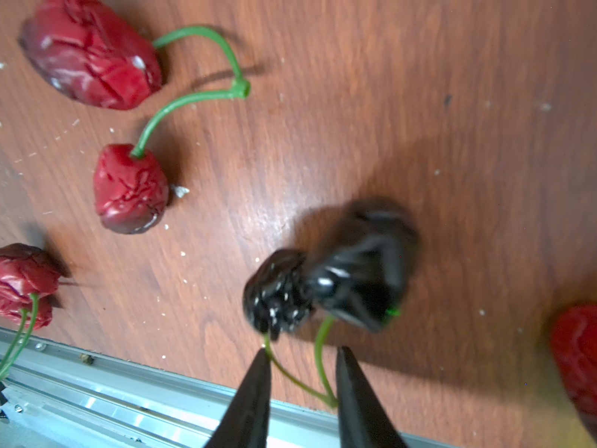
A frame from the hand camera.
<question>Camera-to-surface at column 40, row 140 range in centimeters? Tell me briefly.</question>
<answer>Roughly 11.3 cm from the viewpoint.</answer>
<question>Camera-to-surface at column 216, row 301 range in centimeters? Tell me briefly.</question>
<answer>Roughly 11.4 cm from the viewpoint.</answer>
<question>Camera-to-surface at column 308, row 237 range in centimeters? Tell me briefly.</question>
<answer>Roughly 8.5 cm from the viewpoint.</answer>
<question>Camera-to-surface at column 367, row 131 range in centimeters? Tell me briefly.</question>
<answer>Roughly 6.6 cm from the viewpoint.</answer>
